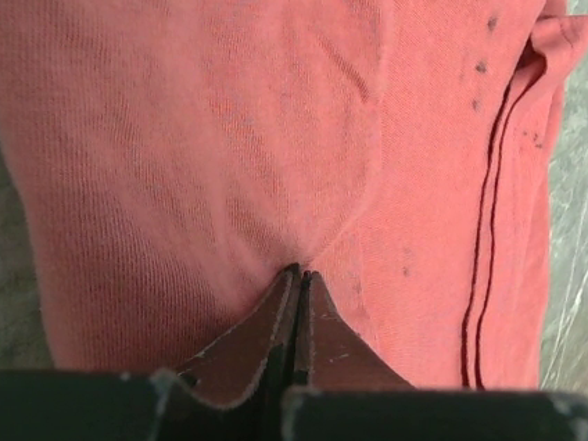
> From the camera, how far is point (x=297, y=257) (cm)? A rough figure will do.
14
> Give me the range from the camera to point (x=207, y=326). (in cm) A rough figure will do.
12
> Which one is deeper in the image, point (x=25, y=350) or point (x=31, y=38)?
point (x=25, y=350)
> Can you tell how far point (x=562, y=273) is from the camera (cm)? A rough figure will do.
33
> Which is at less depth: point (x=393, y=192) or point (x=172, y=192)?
point (x=172, y=192)
